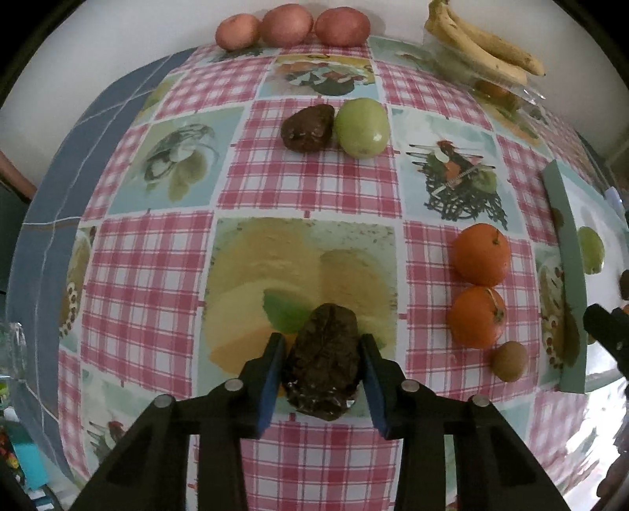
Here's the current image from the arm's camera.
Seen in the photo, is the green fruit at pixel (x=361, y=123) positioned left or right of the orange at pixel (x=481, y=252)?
left

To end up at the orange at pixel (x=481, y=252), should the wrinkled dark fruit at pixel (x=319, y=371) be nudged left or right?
right

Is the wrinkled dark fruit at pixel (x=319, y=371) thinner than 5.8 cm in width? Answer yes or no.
yes

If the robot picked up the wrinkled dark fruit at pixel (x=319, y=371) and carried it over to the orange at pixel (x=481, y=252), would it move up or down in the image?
up

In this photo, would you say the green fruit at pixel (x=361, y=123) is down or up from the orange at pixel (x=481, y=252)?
up

